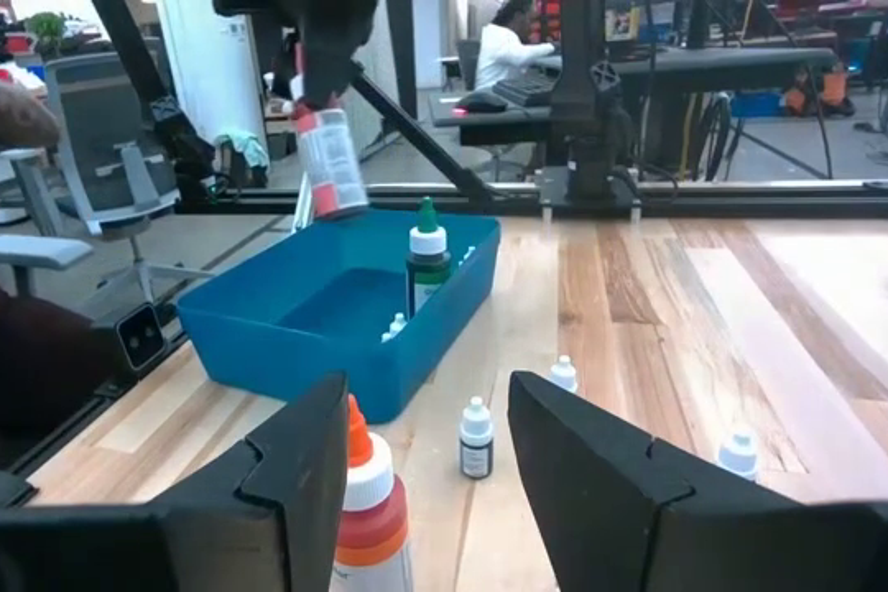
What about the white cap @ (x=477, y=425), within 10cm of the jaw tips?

No.

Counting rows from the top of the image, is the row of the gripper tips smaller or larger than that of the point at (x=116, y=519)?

Smaller.

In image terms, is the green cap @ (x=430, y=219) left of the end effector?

No.

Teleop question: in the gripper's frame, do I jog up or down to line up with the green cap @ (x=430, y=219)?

Down.

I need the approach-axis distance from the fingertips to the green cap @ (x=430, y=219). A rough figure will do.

Roughly 0.30m.

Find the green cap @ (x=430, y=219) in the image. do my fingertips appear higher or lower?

Lower.

